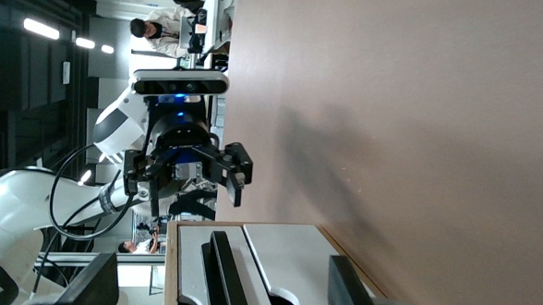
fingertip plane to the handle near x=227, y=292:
0.09 meters
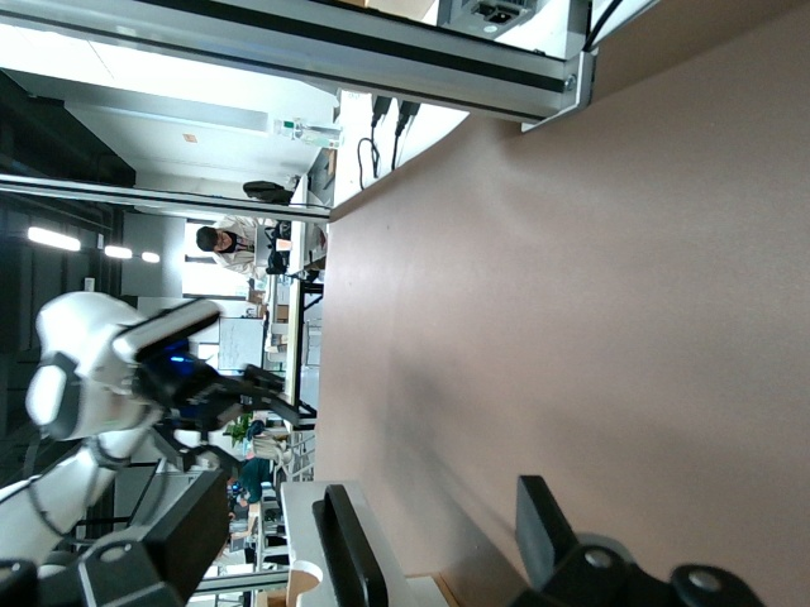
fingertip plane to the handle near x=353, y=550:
0.15 meters
